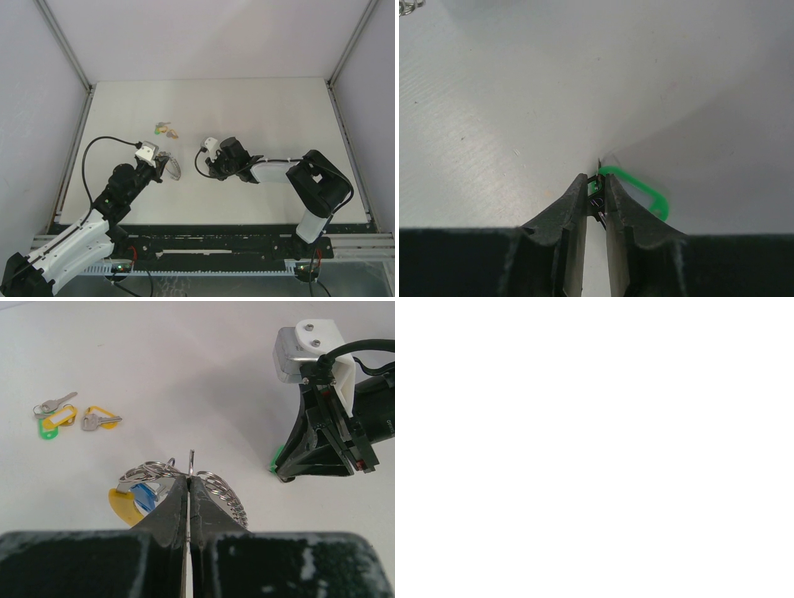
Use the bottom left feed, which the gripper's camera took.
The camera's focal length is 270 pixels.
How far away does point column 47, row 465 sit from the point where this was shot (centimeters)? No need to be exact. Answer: About 33 cm.
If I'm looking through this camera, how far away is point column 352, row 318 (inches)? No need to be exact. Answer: About 20 in.
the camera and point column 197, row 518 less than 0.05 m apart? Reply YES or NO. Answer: NO.
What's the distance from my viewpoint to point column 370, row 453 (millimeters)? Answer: About 235 mm.
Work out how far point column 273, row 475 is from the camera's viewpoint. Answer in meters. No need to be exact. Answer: About 0.34 m.
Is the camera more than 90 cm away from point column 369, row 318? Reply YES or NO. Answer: NO.
